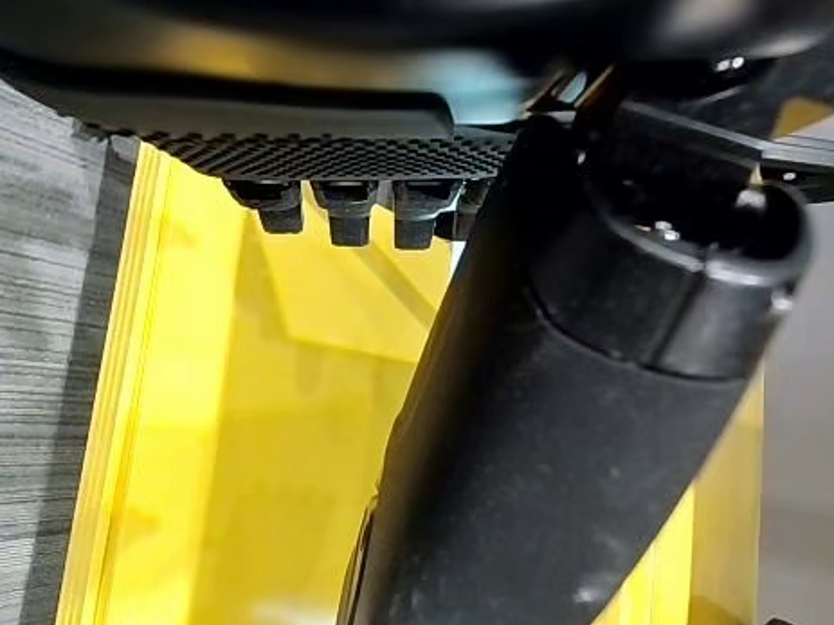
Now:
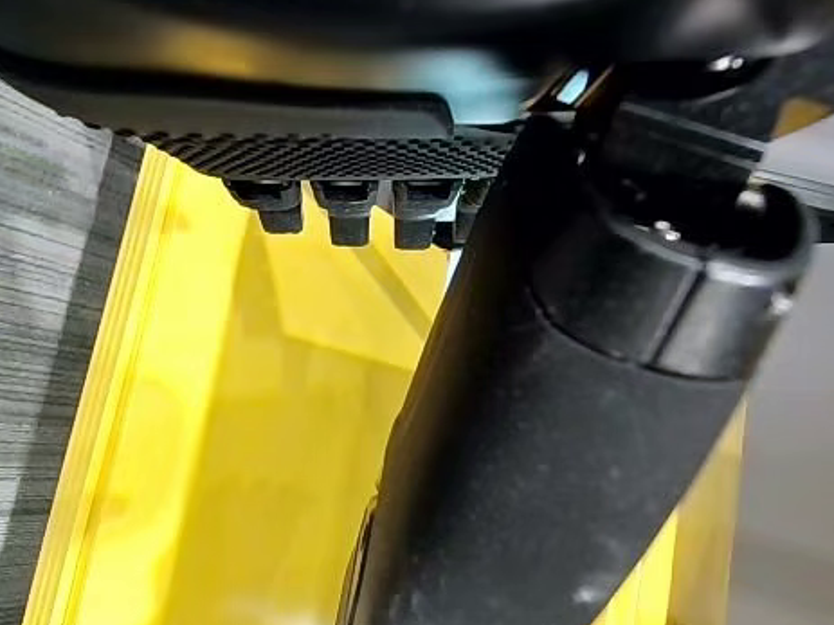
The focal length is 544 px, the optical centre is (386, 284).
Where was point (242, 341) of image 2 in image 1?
[248, 348]
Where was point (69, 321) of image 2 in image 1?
[77, 341]
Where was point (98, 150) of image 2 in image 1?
[91, 169]
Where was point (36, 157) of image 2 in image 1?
[32, 182]
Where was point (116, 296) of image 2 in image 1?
[120, 313]
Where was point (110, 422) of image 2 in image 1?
[124, 437]
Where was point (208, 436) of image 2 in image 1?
[222, 445]
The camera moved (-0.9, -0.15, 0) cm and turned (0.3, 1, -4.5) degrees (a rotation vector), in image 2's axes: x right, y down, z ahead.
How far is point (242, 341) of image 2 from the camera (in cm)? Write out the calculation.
Match in image 1: (248, 348)
Lens distortion: small
With the camera's turn undone = (248, 348) rotated by (-0.3, -1, 4.5) degrees = (233, 340)
Shift in x = 233 - 242 = -9 px, too small to triangulate
Depth ~ 55.3 cm
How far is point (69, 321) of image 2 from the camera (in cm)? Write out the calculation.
Match in image 1: (77, 341)
Lens distortion: small
With the camera's turn undone = (77, 341) rotated by (-0.3, -1, 4.5) degrees = (60, 319)
Shift in x = 60 - 69 = -9 px, too small to triangulate
Depth ~ 60.1 cm
